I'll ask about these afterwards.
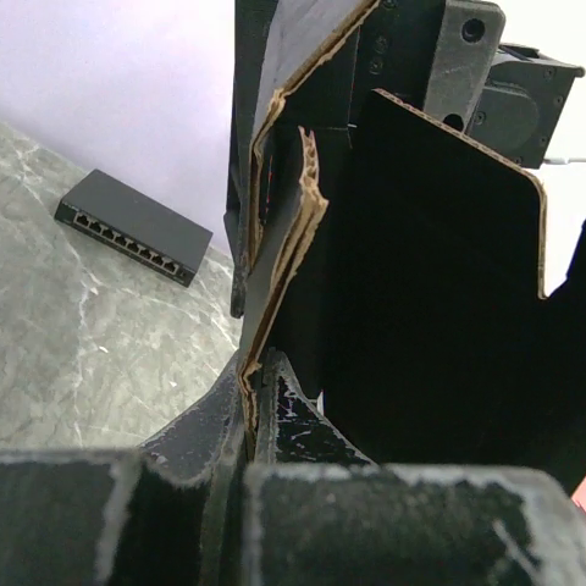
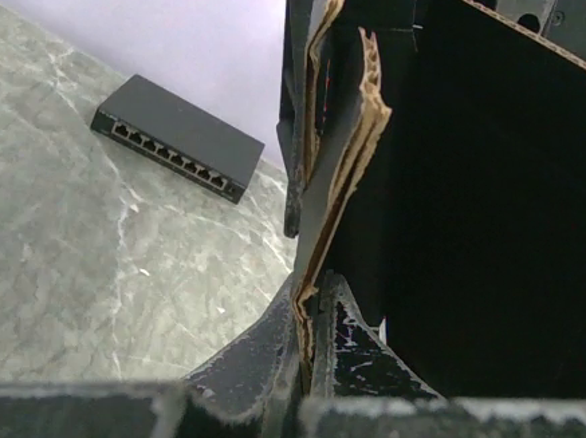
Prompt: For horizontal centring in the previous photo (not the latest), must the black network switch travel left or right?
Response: right

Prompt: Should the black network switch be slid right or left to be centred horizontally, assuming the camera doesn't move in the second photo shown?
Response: right

